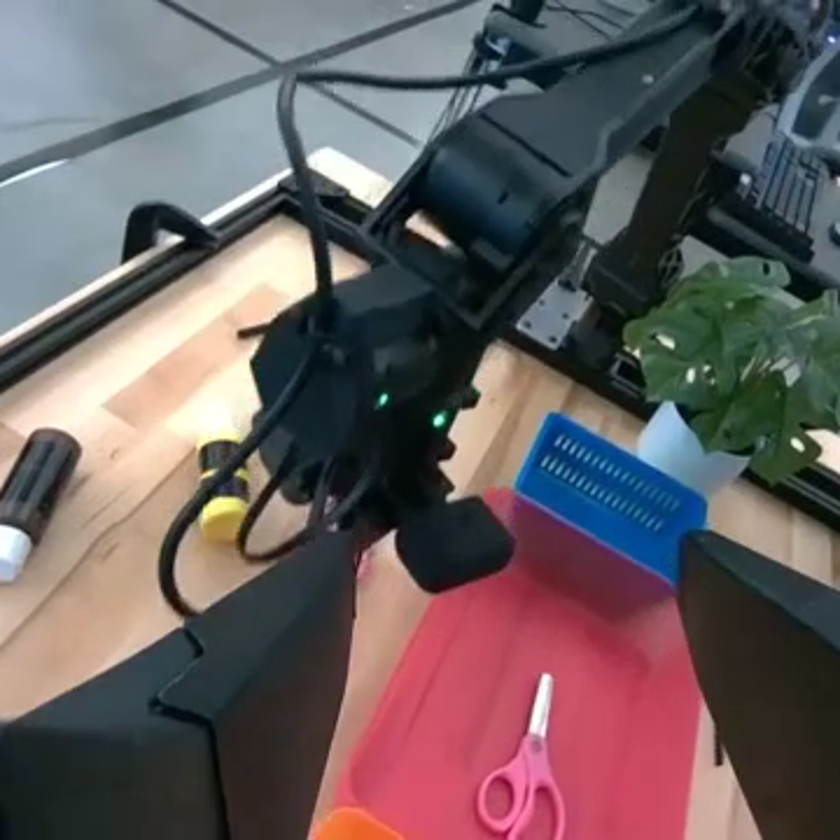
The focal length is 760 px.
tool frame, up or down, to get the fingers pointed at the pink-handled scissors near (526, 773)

down

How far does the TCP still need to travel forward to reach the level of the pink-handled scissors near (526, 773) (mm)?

270 mm

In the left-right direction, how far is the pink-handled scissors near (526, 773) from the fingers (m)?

0.035 m right

